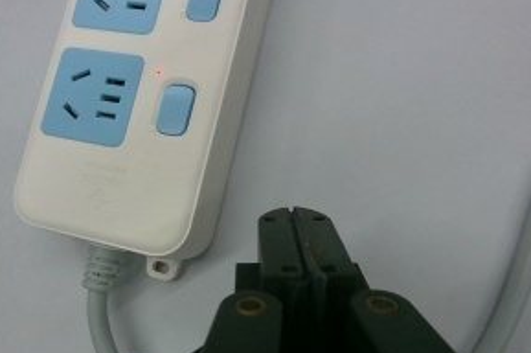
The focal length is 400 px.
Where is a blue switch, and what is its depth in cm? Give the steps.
Pixel: (179, 94)
Edge pixels: (169, 135), (182, 85)
Size in the image = √((182 - 169)² + (135 - 85)²) = 52 px
True size ≈ 1.8 cm
Distance from the camera = focal length · true size / size in the image = 400 · 1.8 / 52 = 13.8 cm
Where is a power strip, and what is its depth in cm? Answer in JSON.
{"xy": [125, 171], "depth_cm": 13.6}
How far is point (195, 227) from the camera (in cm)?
13.4
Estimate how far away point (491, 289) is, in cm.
13.7
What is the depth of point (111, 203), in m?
0.14
